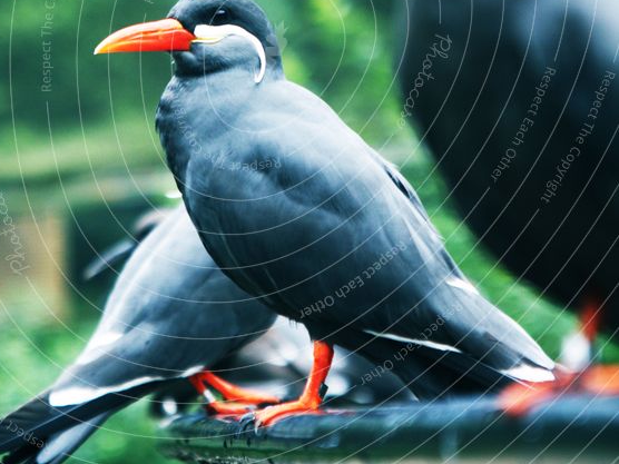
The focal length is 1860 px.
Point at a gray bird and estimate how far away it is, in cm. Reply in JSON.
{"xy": [315, 211], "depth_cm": 76.3}
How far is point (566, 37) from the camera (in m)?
0.832
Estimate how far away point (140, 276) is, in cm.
85.5
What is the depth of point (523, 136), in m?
0.843
